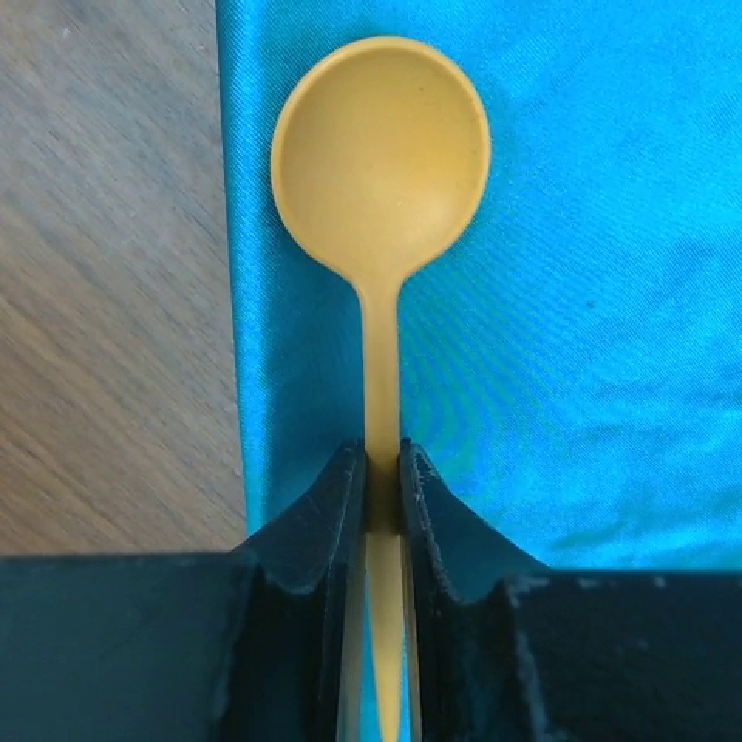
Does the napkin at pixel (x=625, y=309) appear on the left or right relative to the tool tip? right
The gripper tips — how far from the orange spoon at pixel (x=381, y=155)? 6.9 cm
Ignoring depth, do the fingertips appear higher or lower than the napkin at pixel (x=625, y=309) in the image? lower
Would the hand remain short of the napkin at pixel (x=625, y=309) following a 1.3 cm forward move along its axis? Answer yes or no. yes
